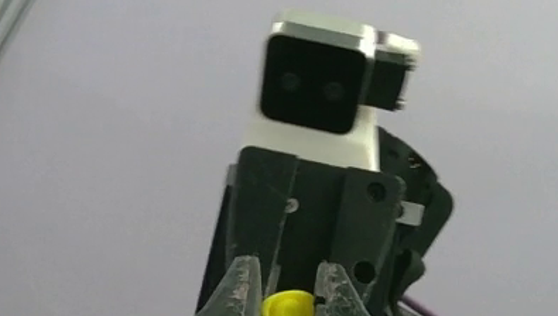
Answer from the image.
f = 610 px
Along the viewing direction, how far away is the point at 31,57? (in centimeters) about 83.5 cm
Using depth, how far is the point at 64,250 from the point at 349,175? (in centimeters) about 65.9 cm
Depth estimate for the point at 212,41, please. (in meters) about 0.808 m
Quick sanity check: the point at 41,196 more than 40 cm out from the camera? yes
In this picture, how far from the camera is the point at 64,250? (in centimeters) about 79.6 cm
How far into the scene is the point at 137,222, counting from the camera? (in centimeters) about 78.9 cm
